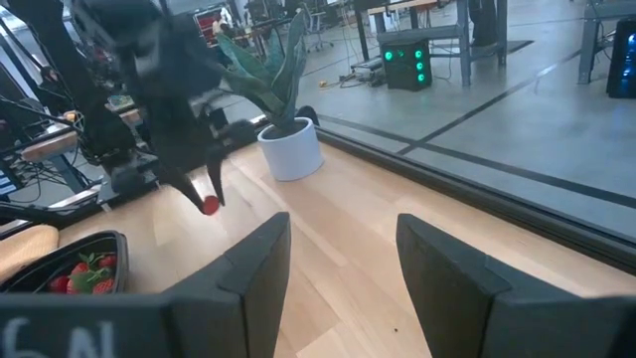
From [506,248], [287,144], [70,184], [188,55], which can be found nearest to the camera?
[506,248]

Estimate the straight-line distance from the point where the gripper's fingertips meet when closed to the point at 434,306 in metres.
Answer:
0.037

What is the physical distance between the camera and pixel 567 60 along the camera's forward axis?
9.497 ft

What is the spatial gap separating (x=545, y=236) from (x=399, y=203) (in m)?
0.156

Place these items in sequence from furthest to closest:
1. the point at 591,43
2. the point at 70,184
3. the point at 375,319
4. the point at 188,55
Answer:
the point at 591,43
the point at 70,184
the point at 188,55
the point at 375,319

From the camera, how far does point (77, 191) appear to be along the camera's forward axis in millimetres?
1662

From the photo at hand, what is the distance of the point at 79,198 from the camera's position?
69.2 centimetres

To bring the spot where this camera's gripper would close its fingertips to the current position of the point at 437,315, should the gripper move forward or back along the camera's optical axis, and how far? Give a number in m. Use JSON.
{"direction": "back", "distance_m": 0.030}

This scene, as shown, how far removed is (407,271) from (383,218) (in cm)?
29.9

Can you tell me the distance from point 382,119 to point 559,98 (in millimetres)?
1333

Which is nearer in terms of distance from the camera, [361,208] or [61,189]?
[361,208]

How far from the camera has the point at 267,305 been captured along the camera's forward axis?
0.073 m

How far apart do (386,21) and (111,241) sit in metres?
3.785

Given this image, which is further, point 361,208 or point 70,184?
point 70,184

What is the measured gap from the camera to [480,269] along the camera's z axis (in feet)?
0.215

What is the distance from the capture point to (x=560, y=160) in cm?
170.3

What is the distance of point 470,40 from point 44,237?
370.1cm

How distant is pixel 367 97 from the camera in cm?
362.7

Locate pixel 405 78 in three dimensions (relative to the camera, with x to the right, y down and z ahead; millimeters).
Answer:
(942, -1064, 3406)

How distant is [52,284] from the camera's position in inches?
16.50

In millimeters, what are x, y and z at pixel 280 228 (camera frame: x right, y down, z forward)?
(-10, 14, 89)

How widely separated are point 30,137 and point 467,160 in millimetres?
2454

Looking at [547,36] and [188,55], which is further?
[547,36]

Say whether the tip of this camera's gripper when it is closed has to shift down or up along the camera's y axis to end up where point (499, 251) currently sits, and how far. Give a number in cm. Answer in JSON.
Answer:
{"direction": "down", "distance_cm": 4.9}

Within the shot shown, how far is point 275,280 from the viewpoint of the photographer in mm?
79

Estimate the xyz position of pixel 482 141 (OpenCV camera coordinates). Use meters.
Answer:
(1.088, -0.241, 2.106)

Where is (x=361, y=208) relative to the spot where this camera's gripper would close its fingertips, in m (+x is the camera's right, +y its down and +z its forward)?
(0.047, 0.021, 0.311)
